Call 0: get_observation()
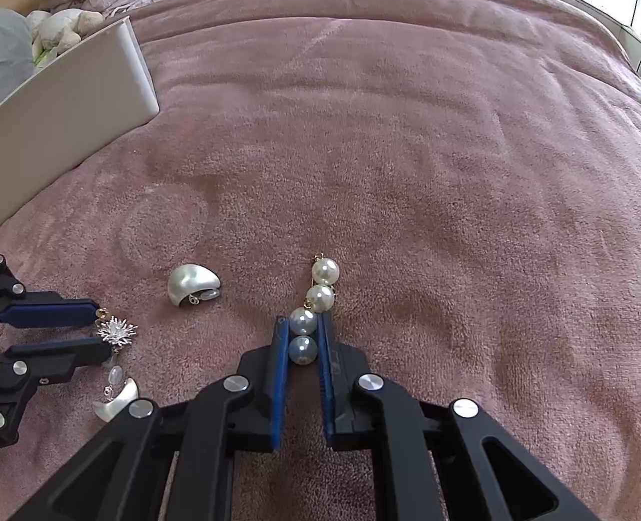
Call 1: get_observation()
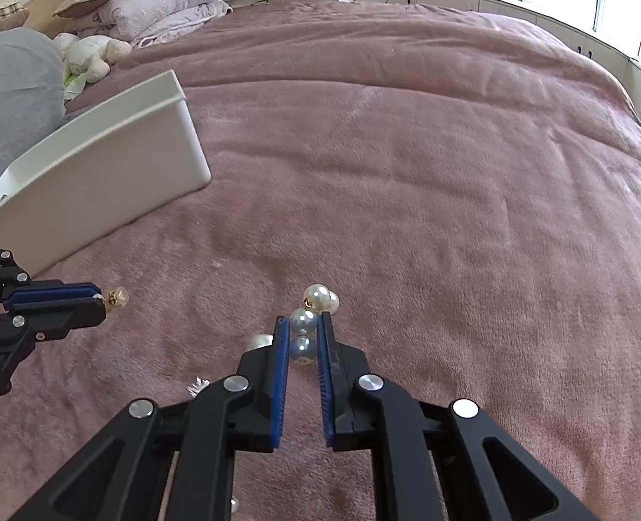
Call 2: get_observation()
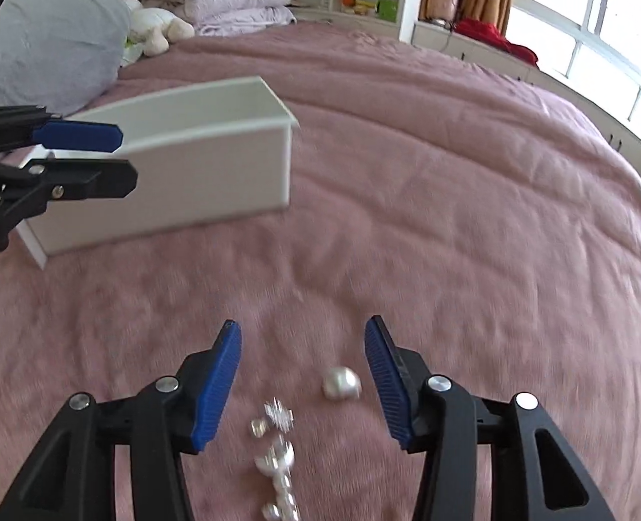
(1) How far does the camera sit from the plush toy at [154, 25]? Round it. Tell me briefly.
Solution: Roughly 67 centimeters from the viewpoint.
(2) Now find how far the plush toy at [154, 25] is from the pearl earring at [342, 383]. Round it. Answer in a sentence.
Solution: They're about 110 centimeters apart.
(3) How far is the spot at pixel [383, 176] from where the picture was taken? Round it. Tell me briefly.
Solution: 35 centimeters.
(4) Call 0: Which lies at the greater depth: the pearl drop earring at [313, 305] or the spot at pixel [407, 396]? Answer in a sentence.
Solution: The pearl drop earring at [313, 305] is the farther one.
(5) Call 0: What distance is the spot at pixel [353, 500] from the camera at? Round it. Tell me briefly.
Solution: Roughly 8 centimeters from the viewpoint.
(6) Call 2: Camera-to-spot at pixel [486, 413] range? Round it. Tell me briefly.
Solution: Looks like 7 centimeters.
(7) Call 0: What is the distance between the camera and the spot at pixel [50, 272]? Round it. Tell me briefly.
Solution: Depth: 14 centimeters.
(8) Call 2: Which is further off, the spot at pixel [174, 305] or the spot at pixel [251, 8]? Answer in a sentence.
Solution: My answer is the spot at pixel [251, 8].
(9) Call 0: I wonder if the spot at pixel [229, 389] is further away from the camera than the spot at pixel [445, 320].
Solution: no
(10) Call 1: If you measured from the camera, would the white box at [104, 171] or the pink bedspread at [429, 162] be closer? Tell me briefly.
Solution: The white box, it seems.
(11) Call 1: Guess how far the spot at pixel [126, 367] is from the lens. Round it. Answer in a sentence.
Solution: The depth is 17 centimeters.
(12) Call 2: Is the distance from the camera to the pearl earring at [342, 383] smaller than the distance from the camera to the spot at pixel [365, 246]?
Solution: yes
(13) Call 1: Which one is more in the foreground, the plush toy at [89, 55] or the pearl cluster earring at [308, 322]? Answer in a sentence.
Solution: It looks like the pearl cluster earring is nearer.
